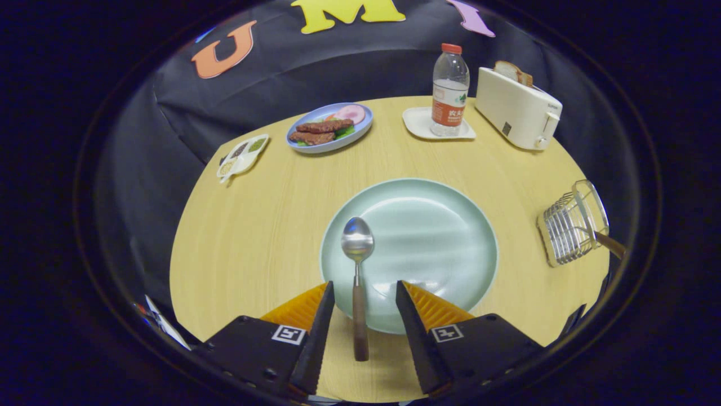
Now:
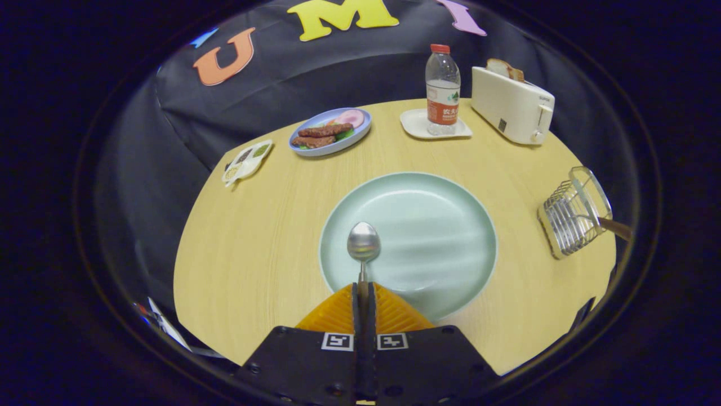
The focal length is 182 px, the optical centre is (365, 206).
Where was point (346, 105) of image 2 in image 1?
[346, 99]
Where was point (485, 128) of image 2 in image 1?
[488, 131]
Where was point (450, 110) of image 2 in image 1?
[456, 112]
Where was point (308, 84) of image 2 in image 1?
[308, 77]
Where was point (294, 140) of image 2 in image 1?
[292, 135]
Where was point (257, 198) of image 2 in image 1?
[254, 196]
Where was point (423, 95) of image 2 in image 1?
[428, 93]
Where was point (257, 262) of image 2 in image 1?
[255, 263]
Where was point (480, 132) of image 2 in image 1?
[483, 134]
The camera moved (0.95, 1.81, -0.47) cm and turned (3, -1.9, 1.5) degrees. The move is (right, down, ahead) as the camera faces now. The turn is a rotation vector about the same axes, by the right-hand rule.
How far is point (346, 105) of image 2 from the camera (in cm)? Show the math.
Same point in image 1: (346, 99)
Lens distortion: too large to triangulate
Depth by eye ≈ 56.9 cm
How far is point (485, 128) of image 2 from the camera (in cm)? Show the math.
Same point in image 1: (488, 131)
Lens distortion: too large to triangulate
Depth by eye ≈ 32.9 cm
